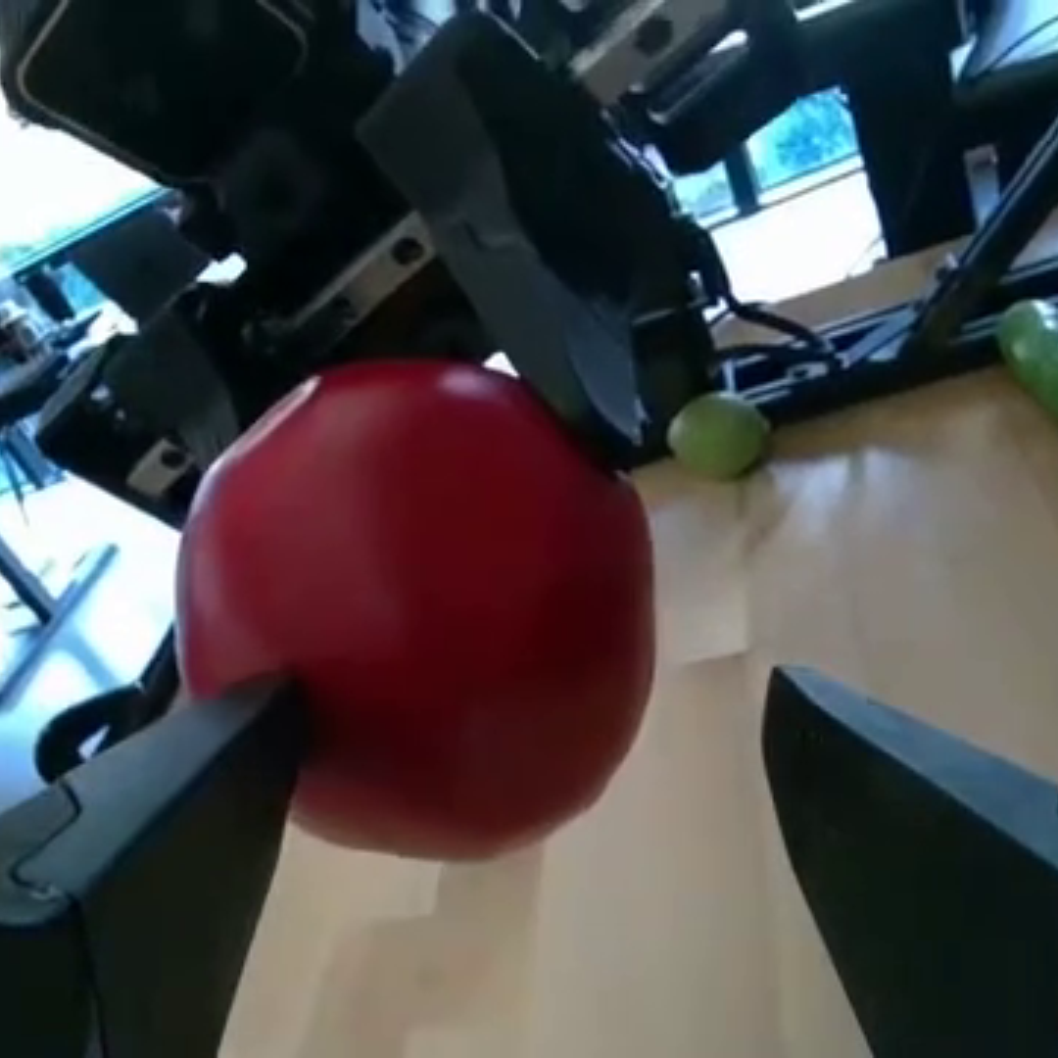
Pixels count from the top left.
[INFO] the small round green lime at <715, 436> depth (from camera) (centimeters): 55.5
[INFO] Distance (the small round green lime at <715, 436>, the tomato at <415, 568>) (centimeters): 47.8
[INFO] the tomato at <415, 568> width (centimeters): 5.9
